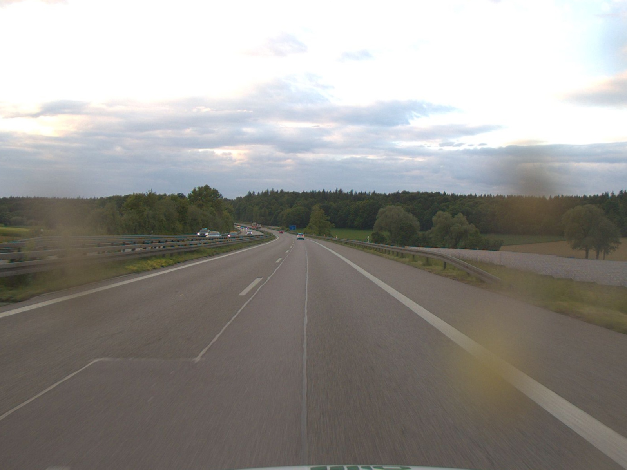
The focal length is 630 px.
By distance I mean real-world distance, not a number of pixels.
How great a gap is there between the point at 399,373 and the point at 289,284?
39.1 feet

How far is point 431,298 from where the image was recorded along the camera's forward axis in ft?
49.3

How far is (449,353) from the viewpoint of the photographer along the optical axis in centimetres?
810

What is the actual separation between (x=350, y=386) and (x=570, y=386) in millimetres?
2243

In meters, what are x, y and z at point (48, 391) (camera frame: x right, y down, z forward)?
(-2.51, 1.41, 6.03)

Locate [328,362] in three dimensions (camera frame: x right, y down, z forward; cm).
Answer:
(18, 145, 755)

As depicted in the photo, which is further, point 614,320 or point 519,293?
point 519,293

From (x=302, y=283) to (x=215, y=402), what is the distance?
1334 cm

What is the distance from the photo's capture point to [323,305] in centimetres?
1334

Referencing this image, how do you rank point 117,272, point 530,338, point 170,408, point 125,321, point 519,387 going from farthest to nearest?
point 117,272 > point 125,321 > point 530,338 > point 519,387 > point 170,408

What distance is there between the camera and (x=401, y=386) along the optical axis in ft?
20.8

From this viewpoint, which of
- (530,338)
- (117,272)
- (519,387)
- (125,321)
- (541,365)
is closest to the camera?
(519,387)

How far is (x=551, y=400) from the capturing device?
584cm

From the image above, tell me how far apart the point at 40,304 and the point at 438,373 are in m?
9.48

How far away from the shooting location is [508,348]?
8.48m

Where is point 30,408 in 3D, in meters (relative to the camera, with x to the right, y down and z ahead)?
(-2.42, 1.42, 5.49)

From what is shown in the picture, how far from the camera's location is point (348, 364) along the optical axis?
292 inches

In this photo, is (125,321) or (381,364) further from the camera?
(125,321)

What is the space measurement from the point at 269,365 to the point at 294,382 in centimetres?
95

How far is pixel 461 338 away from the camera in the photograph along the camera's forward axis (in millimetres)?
9261

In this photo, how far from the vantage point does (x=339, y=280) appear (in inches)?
808

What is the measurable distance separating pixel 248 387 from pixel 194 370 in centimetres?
98

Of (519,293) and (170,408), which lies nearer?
(170,408)
